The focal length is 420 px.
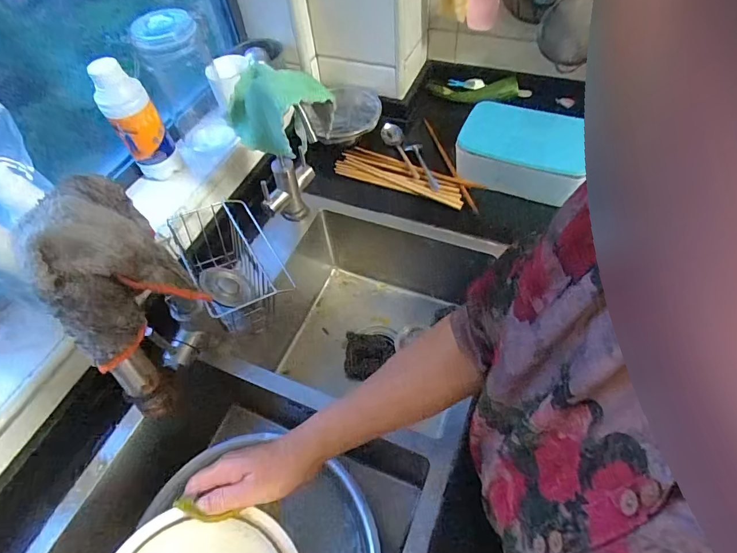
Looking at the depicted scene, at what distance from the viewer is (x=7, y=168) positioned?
1.546 ft

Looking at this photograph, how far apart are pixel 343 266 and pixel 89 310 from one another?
2.121ft

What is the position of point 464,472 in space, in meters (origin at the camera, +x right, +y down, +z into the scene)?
(0.114, 0.233, 0.504)

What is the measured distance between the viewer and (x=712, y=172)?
15.7 cm

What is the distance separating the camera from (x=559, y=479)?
27.5 cm

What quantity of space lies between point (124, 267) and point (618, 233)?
29.4cm

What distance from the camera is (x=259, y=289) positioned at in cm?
63.5

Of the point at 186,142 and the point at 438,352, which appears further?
the point at 186,142

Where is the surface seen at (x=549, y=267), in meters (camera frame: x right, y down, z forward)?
(0.121, -0.006, 0.284)

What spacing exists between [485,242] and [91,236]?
1.830 ft

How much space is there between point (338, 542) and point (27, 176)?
62.0cm

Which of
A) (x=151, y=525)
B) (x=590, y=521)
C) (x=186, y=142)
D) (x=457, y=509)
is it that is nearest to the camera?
(x=590, y=521)

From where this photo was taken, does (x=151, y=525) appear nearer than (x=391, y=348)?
Yes

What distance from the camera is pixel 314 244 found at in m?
0.871

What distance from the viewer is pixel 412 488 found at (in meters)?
0.676

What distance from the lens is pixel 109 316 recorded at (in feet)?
0.895

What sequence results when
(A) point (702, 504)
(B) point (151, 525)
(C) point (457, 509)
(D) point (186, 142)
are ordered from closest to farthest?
(A) point (702, 504) < (B) point (151, 525) < (C) point (457, 509) < (D) point (186, 142)

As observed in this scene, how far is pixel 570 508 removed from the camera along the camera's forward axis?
0.263 metres

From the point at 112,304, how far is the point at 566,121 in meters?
0.752

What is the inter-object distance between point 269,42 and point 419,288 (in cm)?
55.4

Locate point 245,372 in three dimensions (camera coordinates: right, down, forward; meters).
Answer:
(-0.175, 0.137, 0.597)

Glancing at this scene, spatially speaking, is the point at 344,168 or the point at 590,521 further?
the point at 344,168

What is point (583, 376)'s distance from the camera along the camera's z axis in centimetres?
25.2
